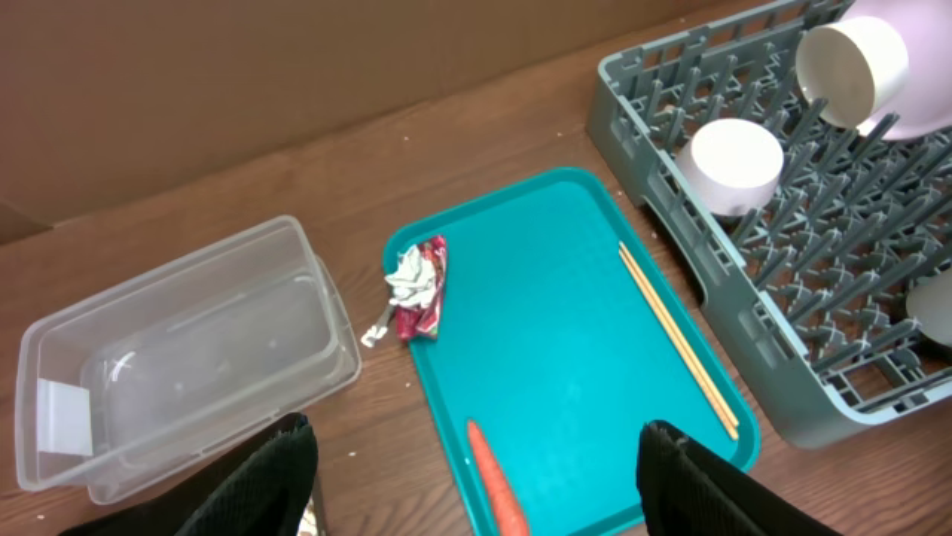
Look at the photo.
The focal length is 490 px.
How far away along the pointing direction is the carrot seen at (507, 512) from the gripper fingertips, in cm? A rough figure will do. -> approximately 24 centimeters
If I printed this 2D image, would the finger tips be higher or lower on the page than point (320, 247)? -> lower
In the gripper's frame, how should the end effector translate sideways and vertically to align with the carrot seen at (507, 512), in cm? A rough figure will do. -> right 3 centimeters / down 33 centimeters
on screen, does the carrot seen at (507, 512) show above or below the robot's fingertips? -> below
